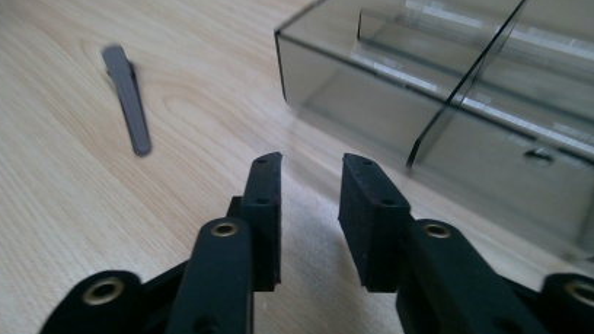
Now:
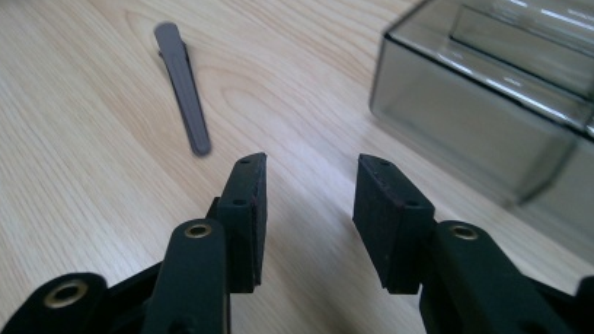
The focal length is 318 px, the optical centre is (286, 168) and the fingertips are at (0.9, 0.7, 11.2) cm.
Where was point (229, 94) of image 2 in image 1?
[170, 102]
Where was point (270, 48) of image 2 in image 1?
[208, 62]
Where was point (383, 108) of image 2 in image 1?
[302, 102]
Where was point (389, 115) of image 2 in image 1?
[309, 108]
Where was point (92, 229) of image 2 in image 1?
[40, 227]
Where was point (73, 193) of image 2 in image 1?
[23, 197]
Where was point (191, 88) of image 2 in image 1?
[135, 98]
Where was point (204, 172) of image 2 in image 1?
[145, 170]
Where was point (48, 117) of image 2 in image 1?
[4, 135]
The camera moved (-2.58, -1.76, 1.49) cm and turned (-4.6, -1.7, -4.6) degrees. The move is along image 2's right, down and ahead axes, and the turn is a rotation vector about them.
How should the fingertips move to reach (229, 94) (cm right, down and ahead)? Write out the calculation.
In image 1: (170, 102)
Lens distortion: small
Without the rotation = (170, 102) rotated by (4.6, 1.7, 4.6) degrees = (185, 67)
Shift in x = 185 − 229 = -44 px
Pixels from centre = 185 − 286 = -101 px
Depth = (focal length × move right − pixels from centre × move ahead) / shift = (318 × (-2.58) − (-101) × 1.49) / (-44) = (-820.44 − (-150.49)) / (-44) = -669.95 / (-44) = 15.2 cm
Right of the camera = (x − centre x) × depth / focal length = (229 − 286) × 15.2 / 318 = -2.7 cm
Down from the camera = (y − centre y) × depth / focal length = (94 − 168) × 15.2 / 318 = -3.5 cm
Offset = (right, down, depth) − fingertips = (-2.7, -3.5, 15.2) − (0.9, 0.7, 11.2) = (-3.6, -4.2, 4.0) cm
Is that point where the fingertips would close? no
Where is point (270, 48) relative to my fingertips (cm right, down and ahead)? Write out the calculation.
In image 1: (208, 62)
Lens distortion: small
Without the rotation = (208, 62) rotated by (4.6, 1.7, 4.6) degrees = (226, 28)
Shift in x = 226 − 270 = -44 px
Pixels from centre = 226 − 286 = -60 px
Depth = (focal length × move right − pixels from centre × move ahead) / shift = (318 × (-2.58) − (-60) × 1.49) / (-44) = (-820.44 − (-89.4)) / (-44) = -731.04 / (-44) = 16.6 cm
Right of the camera = (x − centre x) × depth / focal length = (270 − 286) × 16.6 / 318 = -0.8 cm
Down from the camera = (y − centre y) × depth / focal length = (48 − 168) × 16.6 / 318 = -6.3 cm
Offset = (right, down, depth) − fingertips = (-0.8, -6.3, 16.6) − (0.9, 0.7, 11.2) = (-1.7, -7.0, 5.4) cm
Is that point where the fingertips would close? no
